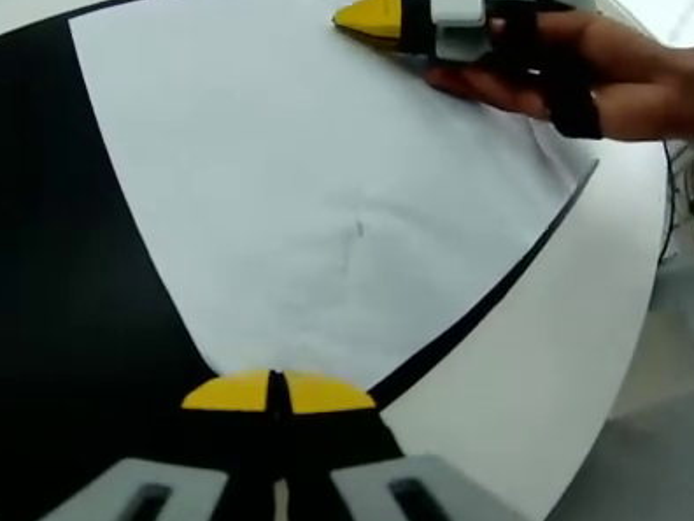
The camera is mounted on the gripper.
depth to the blank page @ x=302, y=183	165 mm
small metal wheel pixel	not in frame
the point at x=20, y=16 camera depth	152 mm
the point at x=458, y=407/the point at x=111, y=360 farther from lens	the point at x=458, y=407
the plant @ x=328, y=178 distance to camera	can't see any plant
